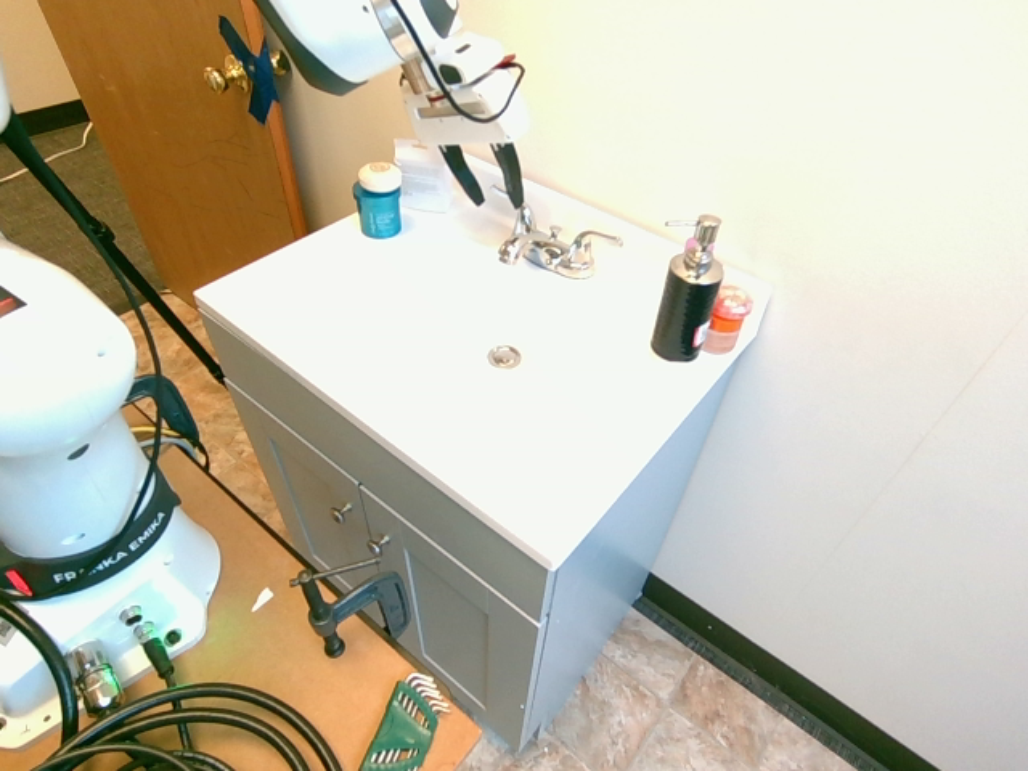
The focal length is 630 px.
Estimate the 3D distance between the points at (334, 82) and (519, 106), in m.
0.21
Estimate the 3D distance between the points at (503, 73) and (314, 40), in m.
0.21
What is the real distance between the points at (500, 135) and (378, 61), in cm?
16.2
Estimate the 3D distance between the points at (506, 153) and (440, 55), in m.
0.13
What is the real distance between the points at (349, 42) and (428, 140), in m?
0.23
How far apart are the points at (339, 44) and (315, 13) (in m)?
0.03
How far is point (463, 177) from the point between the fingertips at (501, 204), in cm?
6.6
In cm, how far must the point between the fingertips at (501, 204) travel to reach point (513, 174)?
7.3
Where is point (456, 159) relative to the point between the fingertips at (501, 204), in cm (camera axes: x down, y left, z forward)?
-5.7, 6.1, -1.6
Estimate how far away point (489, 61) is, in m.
0.72
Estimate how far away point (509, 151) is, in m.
0.80
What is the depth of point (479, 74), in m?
0.72
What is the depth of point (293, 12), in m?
0.60
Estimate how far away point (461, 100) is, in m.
0.77
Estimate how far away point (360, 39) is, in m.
0.64
